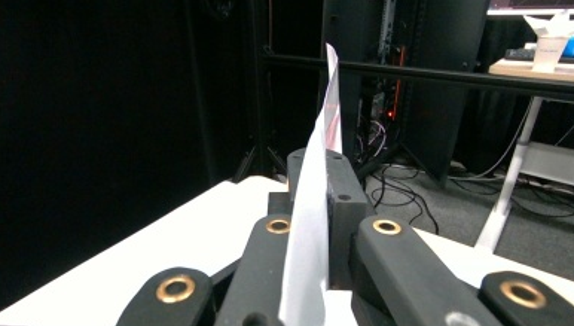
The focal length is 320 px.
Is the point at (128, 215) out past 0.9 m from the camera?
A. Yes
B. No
A

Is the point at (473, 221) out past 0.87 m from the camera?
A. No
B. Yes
B

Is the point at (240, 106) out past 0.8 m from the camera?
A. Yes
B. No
A

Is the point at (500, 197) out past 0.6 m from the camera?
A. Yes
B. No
A

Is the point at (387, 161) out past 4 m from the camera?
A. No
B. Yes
A

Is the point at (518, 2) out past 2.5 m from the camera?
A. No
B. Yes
A

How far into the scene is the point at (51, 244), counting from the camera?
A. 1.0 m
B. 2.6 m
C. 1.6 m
A

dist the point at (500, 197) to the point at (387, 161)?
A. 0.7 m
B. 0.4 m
A

